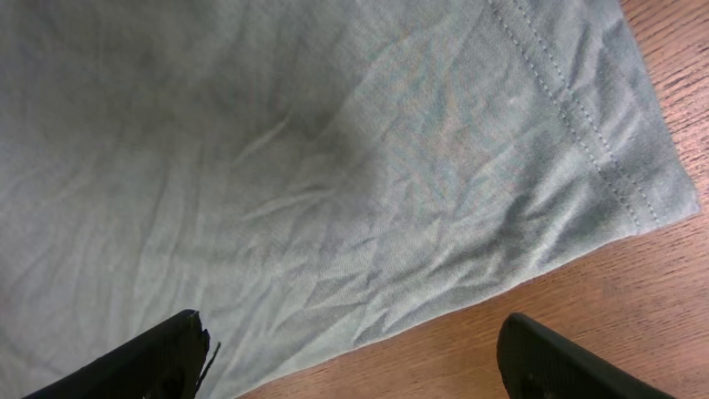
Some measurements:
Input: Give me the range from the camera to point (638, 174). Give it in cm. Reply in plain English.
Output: From the viewpoint of this photo, point (638, 174) is 12.6cm away.
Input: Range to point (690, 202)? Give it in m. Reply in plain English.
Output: Point (690, 202) has a depth from the camera of 0.123m.
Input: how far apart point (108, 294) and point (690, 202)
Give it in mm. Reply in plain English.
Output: The estimated distance from point (690, 202) to point (108, 294) is 287mm.
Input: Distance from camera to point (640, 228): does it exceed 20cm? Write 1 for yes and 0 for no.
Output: 0
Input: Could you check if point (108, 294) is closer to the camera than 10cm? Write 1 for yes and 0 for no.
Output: 0
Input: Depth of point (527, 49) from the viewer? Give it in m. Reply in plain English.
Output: From the lens, point (527, 49) is about 0.118m away.
